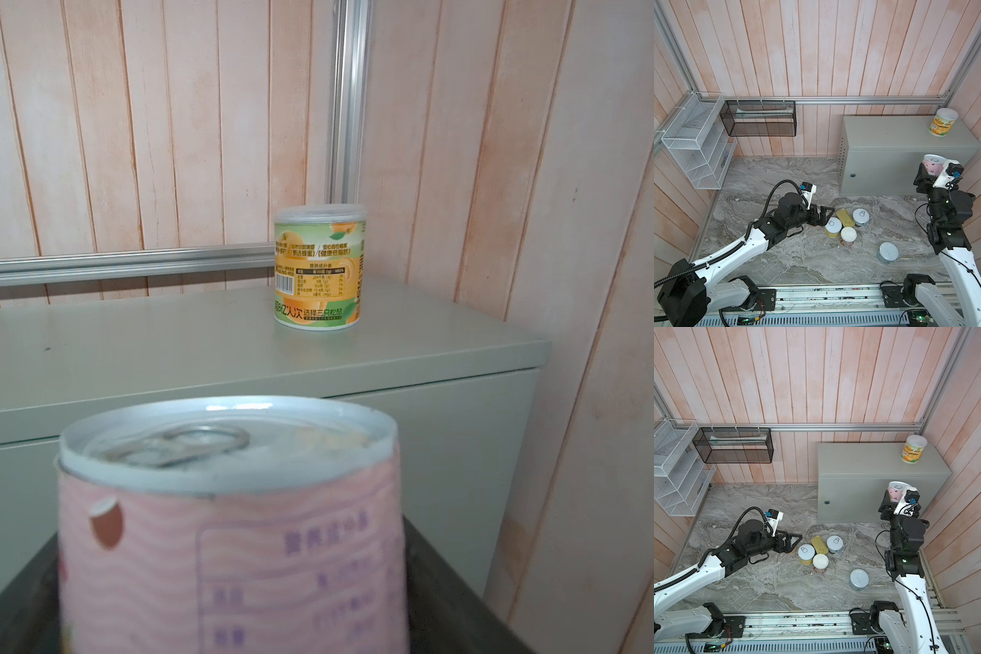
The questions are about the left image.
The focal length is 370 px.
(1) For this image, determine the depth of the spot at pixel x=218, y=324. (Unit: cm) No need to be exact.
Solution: The distance from the camera to the spot at pixel x=218, y=324 is 30 centimeters.
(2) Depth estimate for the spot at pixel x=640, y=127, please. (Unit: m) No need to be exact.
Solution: From the viewpoint of this photo, the spot at pixel x=640, y=127 is 0.28 meters away.
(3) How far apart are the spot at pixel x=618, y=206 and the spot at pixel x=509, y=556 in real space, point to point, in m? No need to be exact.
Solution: In the real scene, the spot at pixel x=618, y=206 and the spot at pixel x=509, y=556 are separated by 0.28 meters, point to point.
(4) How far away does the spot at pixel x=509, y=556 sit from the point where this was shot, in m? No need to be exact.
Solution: The spot at pixel x=509, y=556 sits 0.39 meters from the camera.
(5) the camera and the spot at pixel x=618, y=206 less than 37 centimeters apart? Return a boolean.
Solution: true
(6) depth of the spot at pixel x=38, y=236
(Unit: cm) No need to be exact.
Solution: The depth of the spot at pixel x=38, y=236 is 41 centimeters.
